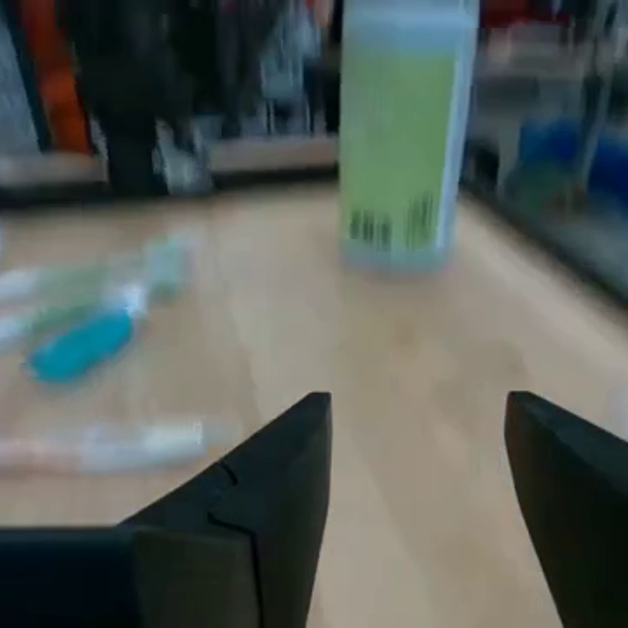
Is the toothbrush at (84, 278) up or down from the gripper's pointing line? down
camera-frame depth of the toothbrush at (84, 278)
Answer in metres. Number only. 0.480
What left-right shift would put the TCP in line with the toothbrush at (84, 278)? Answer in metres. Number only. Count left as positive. 0.250
